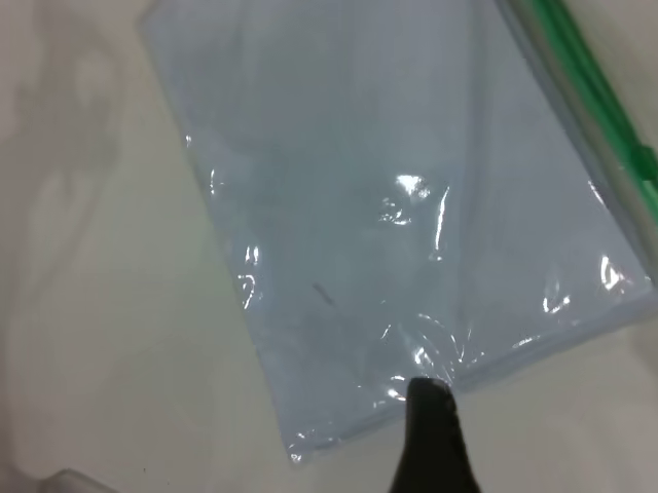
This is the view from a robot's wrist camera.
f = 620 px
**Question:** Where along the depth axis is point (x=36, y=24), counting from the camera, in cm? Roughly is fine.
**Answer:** around 49 centimetres

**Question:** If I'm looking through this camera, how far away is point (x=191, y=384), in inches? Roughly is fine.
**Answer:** around 16 inches

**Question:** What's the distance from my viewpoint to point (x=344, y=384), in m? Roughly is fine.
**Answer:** around 0.32 metres

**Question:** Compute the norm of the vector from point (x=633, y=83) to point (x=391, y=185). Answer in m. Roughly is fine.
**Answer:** around 0.11 metres

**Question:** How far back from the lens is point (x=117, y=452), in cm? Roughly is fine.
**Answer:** around 45 centimetres

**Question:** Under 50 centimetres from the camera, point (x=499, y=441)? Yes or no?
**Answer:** yes

